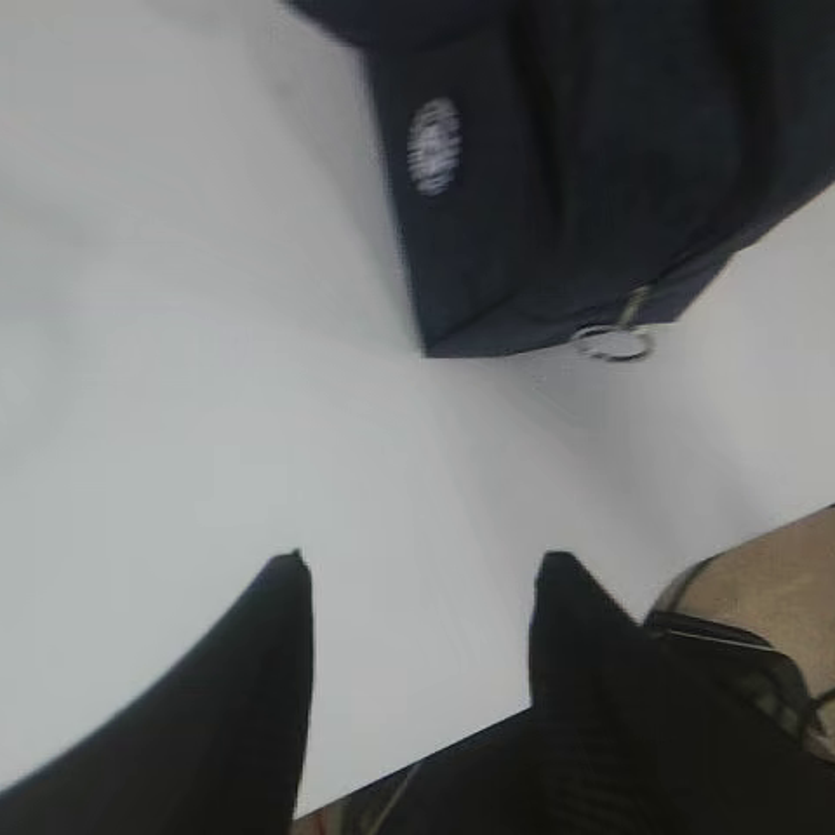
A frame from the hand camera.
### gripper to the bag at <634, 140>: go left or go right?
Right

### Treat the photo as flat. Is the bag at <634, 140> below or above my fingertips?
Above

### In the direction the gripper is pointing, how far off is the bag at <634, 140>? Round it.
About 0.15 metres

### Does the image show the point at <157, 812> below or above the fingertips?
Below

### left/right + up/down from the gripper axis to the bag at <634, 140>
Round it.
0.06 metres right, then 0.05 metres up

